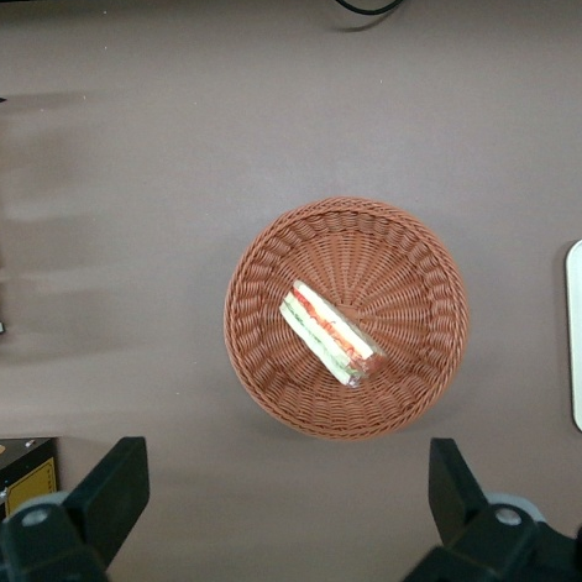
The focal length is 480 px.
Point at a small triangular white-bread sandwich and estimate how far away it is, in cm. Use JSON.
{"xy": [329, 330], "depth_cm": 53.8}
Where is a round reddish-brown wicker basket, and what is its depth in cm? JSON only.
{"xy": [425, 278], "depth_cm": 61.0}
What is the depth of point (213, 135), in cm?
62.0
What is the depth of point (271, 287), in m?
0.619
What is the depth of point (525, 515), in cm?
10.4
